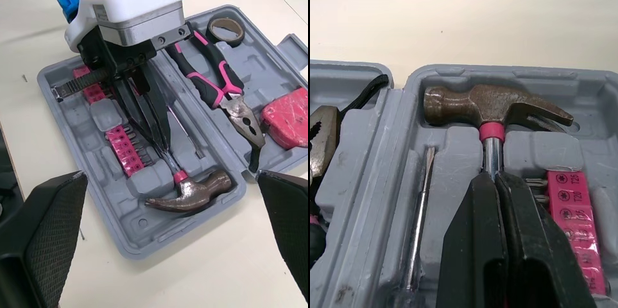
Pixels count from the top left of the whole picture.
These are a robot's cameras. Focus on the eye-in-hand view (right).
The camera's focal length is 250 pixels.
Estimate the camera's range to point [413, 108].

~12.3cm

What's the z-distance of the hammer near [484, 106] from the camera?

~12.5cm

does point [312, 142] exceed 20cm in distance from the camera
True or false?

False

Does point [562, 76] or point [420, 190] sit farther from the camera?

Point [562, 76]

